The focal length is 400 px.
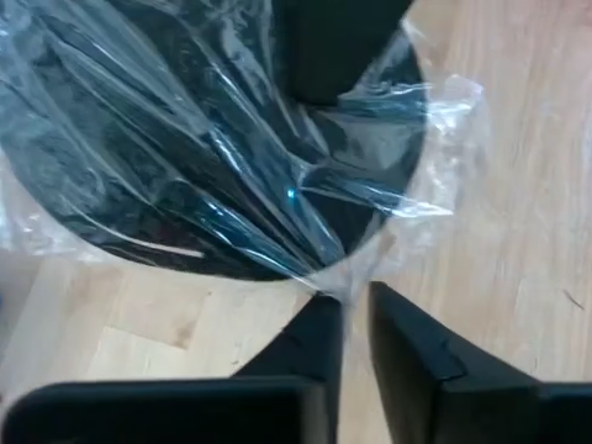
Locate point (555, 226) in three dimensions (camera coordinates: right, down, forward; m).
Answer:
(0.133, 0.002, 0.197)

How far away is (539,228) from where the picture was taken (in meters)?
0.198

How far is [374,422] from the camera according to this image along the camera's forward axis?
18.5 centimetres

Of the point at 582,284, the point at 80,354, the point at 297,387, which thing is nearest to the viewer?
the point at 297,387

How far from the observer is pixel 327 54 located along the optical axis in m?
0.084

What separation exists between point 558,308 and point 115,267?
229mm

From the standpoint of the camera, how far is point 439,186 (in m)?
0.209

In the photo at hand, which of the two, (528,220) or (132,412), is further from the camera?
(528,220)

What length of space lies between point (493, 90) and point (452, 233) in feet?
0.288

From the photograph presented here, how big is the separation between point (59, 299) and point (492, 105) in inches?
10.22

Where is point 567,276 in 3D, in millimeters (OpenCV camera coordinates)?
(135, 27, 190)

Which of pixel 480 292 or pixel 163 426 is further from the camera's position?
pixel 480 292

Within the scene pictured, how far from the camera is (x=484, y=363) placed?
0.062 m

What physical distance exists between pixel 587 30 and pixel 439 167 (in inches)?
4.84

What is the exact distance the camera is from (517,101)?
0.709ft

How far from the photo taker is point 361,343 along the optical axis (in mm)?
195

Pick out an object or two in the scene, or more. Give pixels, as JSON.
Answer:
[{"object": "clear wrap", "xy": [322, 234]}]

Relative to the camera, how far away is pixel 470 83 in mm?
222
